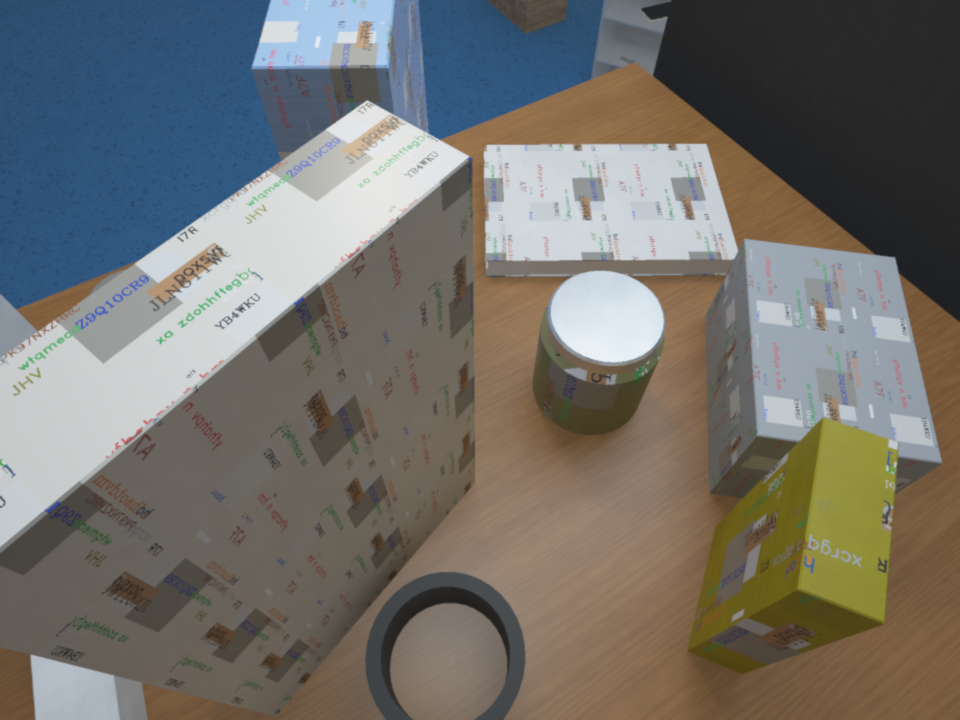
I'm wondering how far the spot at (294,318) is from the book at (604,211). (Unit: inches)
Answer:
Approximately 18.3 inches.
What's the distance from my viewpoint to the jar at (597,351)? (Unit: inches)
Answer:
Approximately 16.7 inches.
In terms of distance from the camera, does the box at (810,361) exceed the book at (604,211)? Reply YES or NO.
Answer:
NO.
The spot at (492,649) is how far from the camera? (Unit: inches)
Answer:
Approximately 16.7 inches.
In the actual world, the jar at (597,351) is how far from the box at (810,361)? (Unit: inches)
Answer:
Approximately 5.6 inches.
